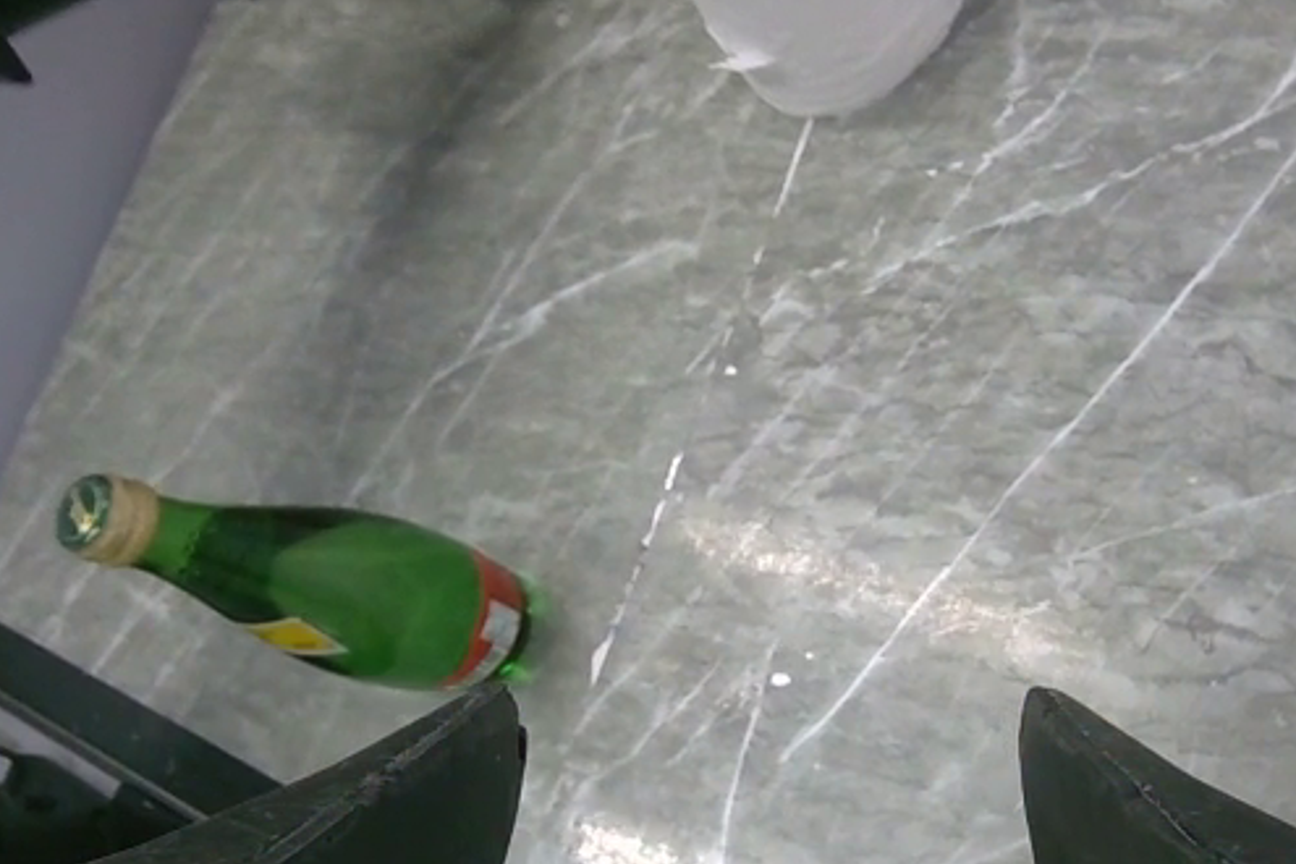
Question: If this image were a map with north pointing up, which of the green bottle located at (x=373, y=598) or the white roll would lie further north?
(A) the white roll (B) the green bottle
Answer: (A) the white roll

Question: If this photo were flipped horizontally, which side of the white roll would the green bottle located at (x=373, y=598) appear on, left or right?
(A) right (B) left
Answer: (A) right

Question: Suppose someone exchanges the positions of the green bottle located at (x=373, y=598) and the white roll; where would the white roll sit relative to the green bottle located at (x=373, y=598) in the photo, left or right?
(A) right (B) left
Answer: (B) left

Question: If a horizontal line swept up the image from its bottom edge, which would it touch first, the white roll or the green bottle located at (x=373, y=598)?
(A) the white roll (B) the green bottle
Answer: (B) the green bottle

